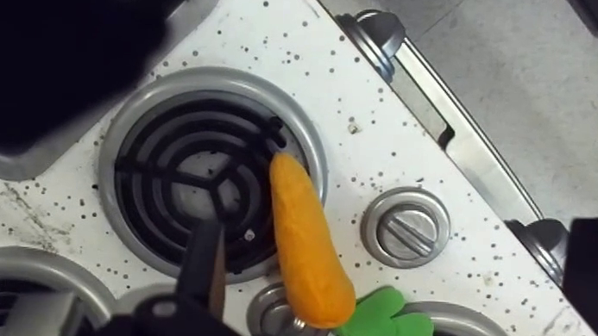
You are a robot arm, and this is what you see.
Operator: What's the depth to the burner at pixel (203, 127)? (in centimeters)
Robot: 36.4
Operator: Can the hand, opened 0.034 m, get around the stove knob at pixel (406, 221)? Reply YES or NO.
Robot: NO
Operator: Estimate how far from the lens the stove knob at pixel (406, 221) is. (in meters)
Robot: 0.382
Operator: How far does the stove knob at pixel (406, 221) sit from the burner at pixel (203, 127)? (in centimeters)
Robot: 13.4
